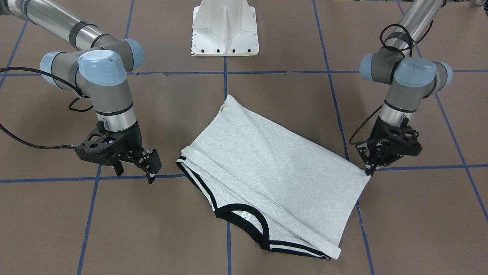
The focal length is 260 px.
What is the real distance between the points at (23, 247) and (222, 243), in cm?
54.7
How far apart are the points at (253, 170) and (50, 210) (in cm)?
60.9
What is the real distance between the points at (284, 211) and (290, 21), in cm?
80.0
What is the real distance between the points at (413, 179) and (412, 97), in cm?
37.1
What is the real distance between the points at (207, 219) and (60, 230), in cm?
41.2
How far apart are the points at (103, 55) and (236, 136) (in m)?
0.475
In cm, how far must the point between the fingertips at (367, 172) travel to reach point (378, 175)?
9.7
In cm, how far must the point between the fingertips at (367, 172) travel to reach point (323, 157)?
13.3
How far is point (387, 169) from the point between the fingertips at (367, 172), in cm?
13.4
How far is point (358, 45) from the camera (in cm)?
108.4
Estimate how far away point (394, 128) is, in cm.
64.7
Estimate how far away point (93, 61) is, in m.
0.470
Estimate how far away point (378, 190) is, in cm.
84.0
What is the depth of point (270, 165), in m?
0.839
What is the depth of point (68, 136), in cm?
86.0
